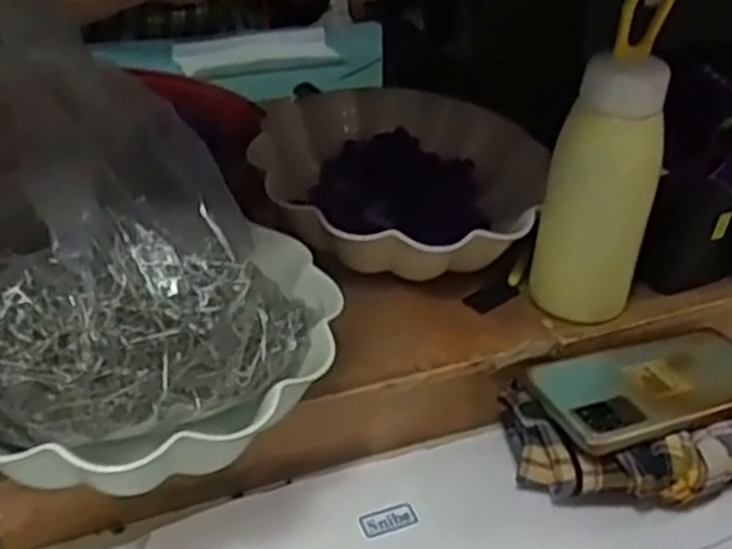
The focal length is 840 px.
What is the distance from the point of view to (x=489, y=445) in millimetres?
544

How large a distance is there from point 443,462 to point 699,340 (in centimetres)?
19.0

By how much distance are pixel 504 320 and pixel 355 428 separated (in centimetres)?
12.8

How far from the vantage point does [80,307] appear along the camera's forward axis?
1.259ft

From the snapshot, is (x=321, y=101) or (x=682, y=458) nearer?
(x=682, y=458)

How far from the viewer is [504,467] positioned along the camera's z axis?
1.733ft

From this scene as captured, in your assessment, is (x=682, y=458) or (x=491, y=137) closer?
(x=682, y=458)

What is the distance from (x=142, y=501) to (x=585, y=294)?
29.9 centimetres

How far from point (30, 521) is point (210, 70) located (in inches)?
27.96

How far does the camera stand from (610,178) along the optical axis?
0.509m

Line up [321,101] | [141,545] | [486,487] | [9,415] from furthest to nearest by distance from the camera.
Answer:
[321,101] → [486,487] → [141,545] → [9,415]

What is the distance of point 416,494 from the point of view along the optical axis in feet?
1.666

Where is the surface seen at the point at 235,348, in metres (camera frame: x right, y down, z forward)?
(-0.064, 0.037, 0.416)

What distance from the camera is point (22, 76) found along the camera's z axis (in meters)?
0.428

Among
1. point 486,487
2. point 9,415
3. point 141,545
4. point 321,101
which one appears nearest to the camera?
point 9,415

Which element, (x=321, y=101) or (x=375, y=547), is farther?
(x=321, y=101)

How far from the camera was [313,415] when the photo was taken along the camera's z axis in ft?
1.603

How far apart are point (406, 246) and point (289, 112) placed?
179 mm

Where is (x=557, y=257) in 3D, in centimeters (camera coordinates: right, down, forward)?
(12.4, -1.1, 54.7)

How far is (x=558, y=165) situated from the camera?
20.64 inches

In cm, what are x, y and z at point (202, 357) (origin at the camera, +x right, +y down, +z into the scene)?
(-7.9, 4.0, 40.9)

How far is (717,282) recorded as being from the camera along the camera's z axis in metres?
0.588

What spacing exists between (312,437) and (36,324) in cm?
18.2
